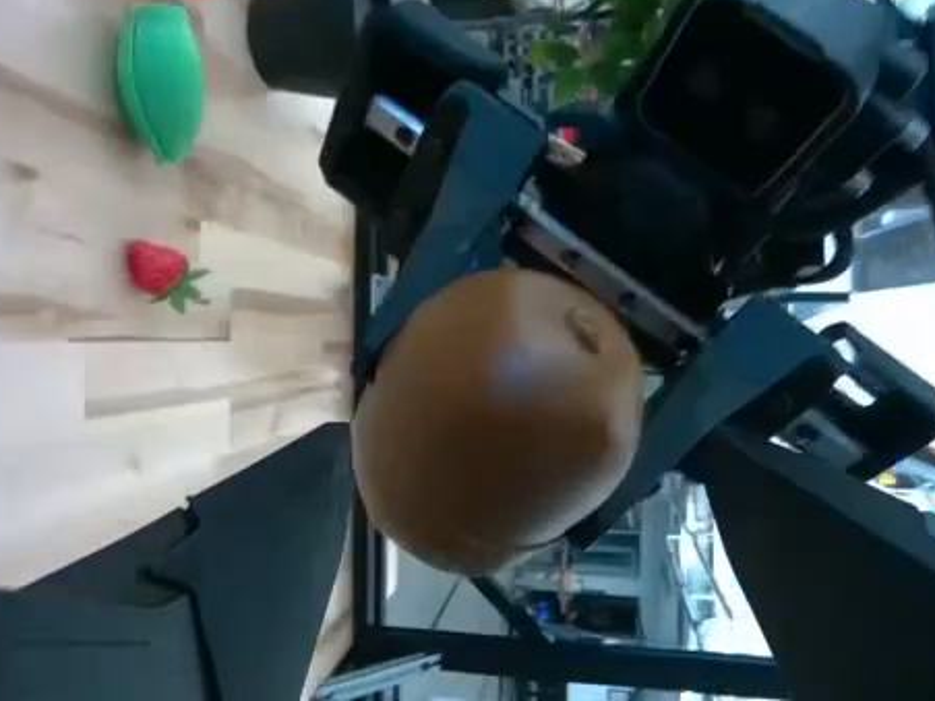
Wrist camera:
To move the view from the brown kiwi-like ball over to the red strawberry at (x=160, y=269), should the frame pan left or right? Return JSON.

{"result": "left"}

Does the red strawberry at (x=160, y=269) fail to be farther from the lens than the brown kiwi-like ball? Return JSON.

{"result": "no"}

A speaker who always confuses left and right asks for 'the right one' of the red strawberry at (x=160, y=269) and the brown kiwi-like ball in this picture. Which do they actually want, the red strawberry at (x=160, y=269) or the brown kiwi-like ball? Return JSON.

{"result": "the red strawberry"}

